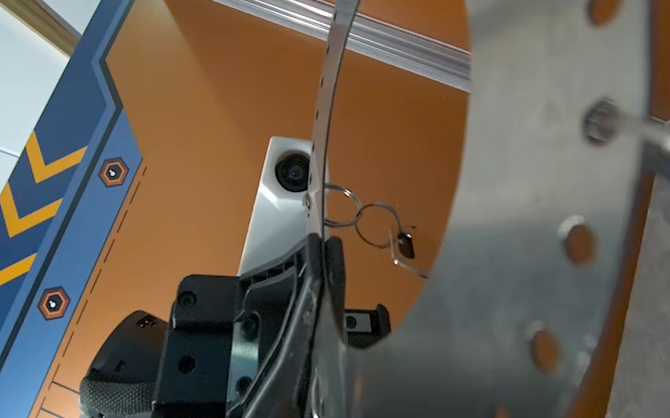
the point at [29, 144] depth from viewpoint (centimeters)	72.7
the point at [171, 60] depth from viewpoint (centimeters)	74.1
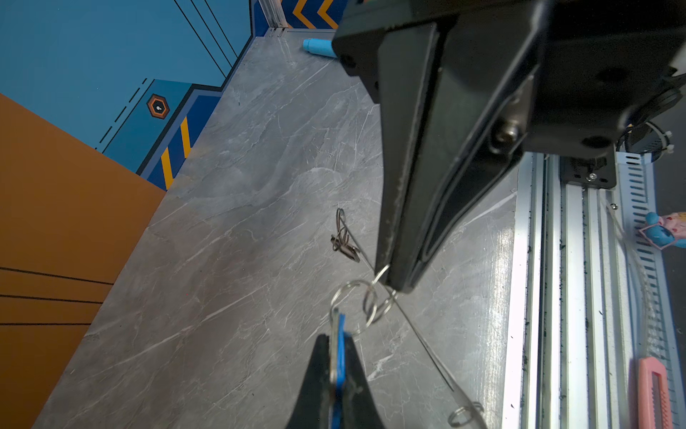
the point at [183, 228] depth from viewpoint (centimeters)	51.1
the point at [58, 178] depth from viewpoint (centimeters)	38.5
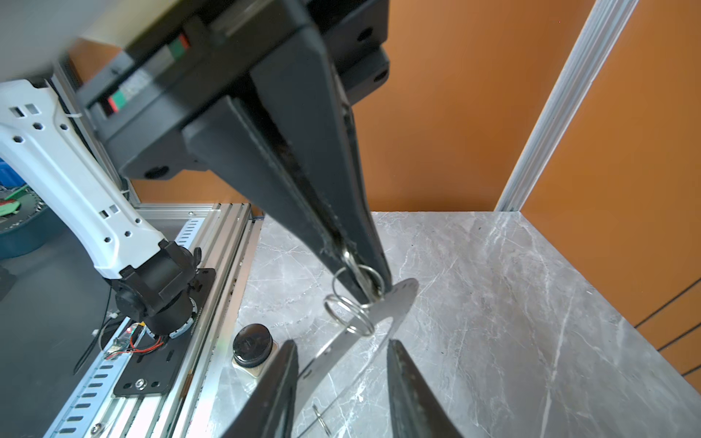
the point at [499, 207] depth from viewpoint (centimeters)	71.2
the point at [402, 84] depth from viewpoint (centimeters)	51.3
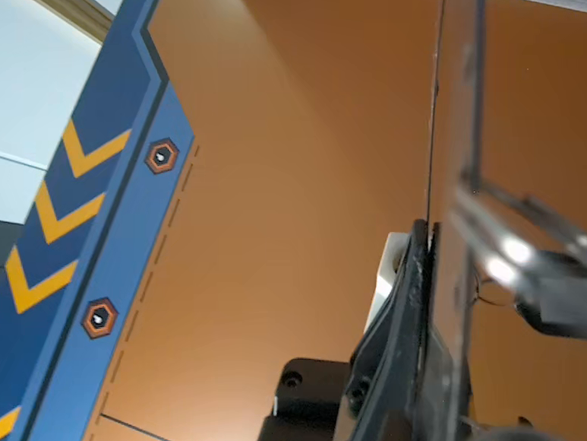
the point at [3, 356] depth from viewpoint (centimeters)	76.0
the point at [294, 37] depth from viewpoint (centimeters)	69.3
